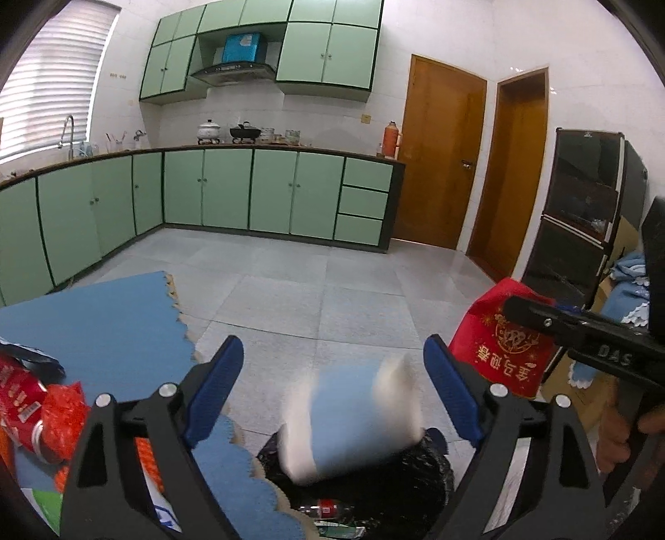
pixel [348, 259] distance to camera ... 1.9m
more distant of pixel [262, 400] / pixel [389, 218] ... pixel [389, 218]
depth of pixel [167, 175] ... 1.9m
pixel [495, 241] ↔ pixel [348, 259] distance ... 1.6m
